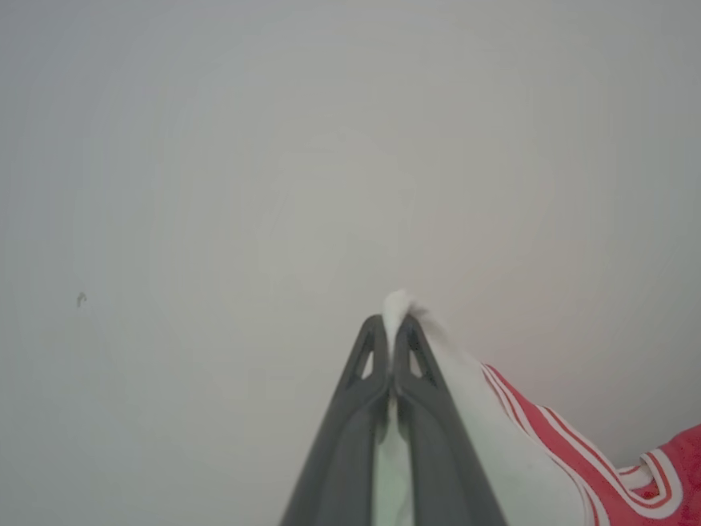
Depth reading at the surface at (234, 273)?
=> 0.277 metres
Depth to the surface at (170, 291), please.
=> 0.275 metres
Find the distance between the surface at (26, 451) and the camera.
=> 0.292 metres
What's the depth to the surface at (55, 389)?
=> 0.280 metres
